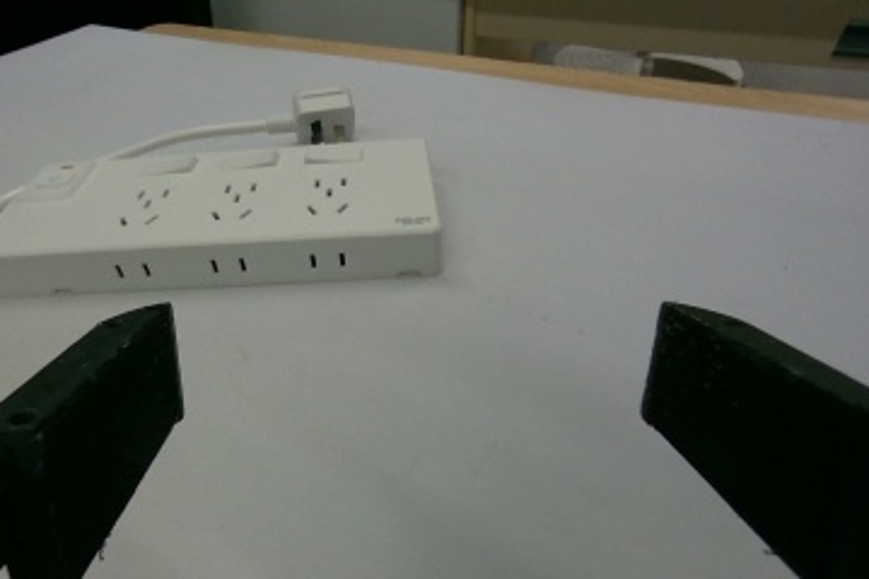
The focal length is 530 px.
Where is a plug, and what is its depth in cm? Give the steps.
Location: (324, 104)
Opposite edges: (295, 115), (353, 115)
Span in the image = 353 − 295 = 58 px
Actual span ≈ 3.4 cm
Distance from the camera = focal length × actual span / span in the image = 530 × 3.4 / 58 = 31.1 cm
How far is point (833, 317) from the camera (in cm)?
19.7
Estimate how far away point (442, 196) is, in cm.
28.2
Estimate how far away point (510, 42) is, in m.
1.69
